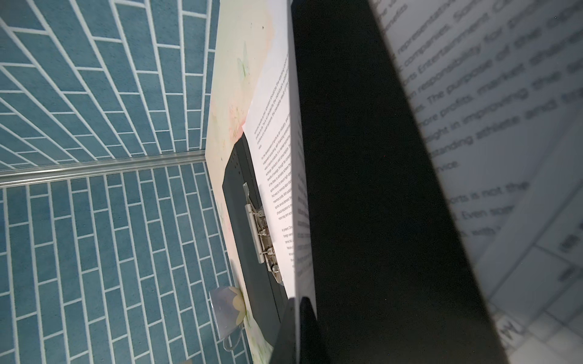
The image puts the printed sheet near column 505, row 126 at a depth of 6.6 cm.
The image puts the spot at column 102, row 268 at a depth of 58.4 cm.
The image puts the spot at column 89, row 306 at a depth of 55.4 cm.
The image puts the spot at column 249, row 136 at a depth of 27.1 cm.
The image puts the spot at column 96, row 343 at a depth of 54.3 cm.
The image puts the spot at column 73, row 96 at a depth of 39.0 cm.
